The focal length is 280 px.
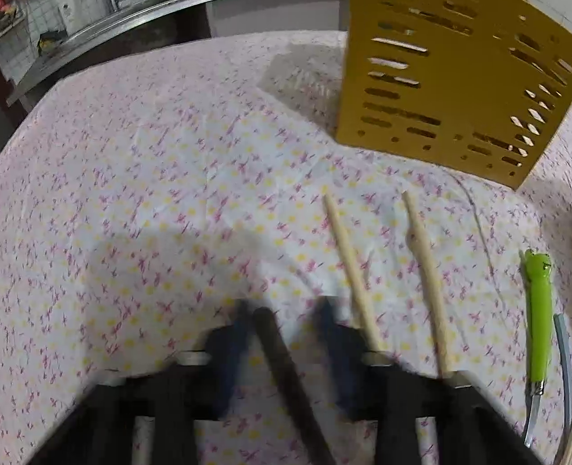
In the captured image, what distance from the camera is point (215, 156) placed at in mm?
167

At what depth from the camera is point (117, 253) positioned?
0.135m

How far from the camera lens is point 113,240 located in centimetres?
13.9

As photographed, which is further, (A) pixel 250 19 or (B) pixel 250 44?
(A) pixel 250 19

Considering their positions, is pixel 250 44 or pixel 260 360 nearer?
pixel 260 360

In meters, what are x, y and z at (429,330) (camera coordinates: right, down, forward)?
(0.067, 0.045, 0.112)

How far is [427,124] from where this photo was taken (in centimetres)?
14.5

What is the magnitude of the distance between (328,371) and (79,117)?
320 mm

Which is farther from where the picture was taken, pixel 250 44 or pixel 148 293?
pixel 250 44

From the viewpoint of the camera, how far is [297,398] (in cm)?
10.0

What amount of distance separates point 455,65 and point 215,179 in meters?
0.153

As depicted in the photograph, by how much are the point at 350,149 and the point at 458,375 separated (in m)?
0.144

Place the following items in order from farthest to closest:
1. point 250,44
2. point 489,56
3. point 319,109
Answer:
point 250,44
point 319,109
point 489,56

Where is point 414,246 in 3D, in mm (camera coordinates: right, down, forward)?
(67, 7, 134)

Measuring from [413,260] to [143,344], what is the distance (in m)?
0.139

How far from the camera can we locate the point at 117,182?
6.37 inches

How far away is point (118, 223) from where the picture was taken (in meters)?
0.145

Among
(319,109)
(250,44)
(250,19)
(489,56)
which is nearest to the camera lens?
(489,56)

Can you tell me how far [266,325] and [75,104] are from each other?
336 mm

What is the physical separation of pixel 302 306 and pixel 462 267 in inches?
3.52

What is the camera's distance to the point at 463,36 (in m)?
0.092

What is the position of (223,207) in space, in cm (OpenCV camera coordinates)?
(-3.3, -1.4, 14.7)

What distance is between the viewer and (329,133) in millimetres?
177
